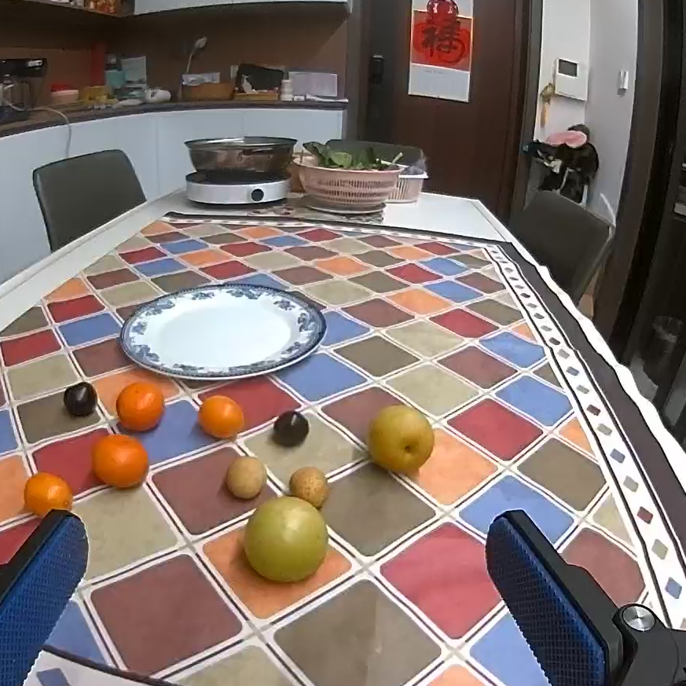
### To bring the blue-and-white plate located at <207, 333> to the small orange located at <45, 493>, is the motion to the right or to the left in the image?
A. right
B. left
B. left

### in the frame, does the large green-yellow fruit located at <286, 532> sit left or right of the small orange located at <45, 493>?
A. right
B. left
A. right

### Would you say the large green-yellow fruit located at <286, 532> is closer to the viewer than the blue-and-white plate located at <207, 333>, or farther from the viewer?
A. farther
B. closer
B. closer

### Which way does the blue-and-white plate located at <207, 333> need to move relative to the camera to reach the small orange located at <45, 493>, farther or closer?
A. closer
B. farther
A. closer

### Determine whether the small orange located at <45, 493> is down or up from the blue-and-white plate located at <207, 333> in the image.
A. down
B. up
A. down

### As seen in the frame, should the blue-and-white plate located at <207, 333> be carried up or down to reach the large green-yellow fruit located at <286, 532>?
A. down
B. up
A. down

